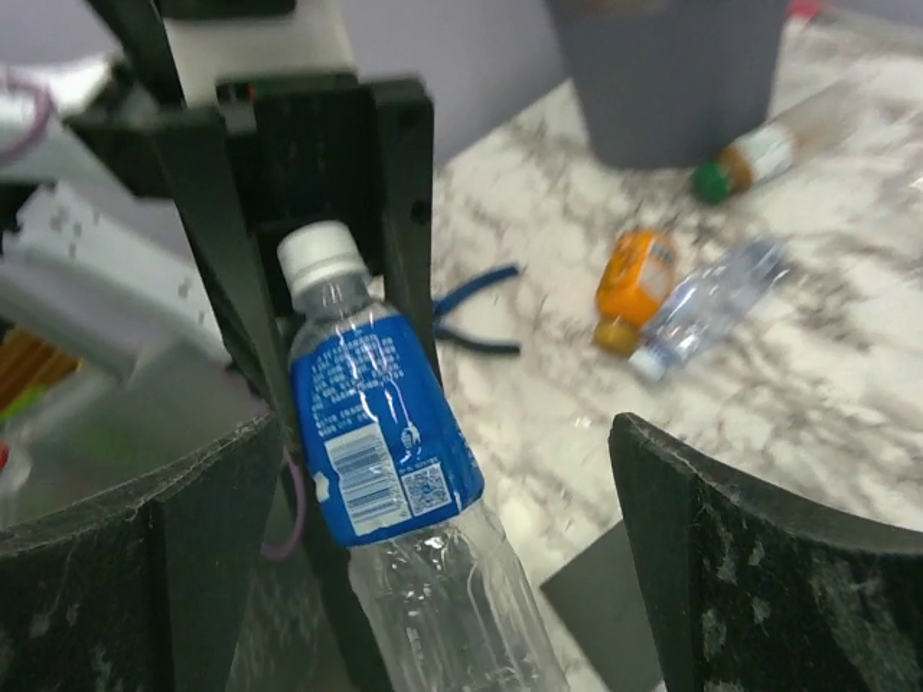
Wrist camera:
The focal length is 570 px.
To reach the orange bottle, what x, y, z offset in m should be added to the fingertip position? Axes are the camera's: x right, y down, z forward.

(0.165, -0.086, 0.368)

